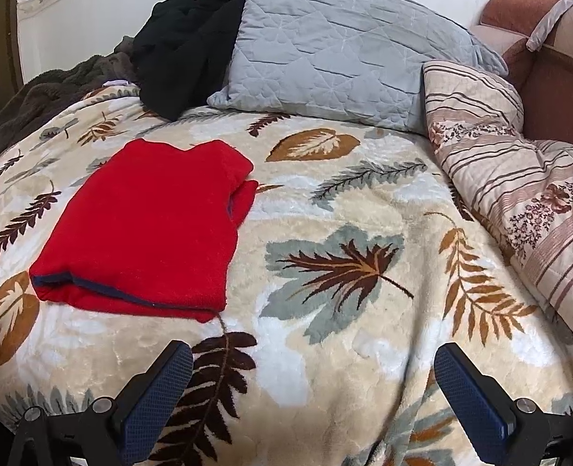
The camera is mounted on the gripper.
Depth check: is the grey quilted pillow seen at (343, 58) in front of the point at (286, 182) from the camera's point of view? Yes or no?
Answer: no
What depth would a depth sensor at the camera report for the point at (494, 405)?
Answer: approx. 5.7 centimeters
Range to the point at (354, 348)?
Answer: approx. 20.6 centimeters
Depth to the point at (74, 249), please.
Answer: approx. 19.2 centimeters
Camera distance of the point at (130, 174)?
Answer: approx. 27.8 centimeters
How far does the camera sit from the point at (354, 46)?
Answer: approx. 50.4 centimeters
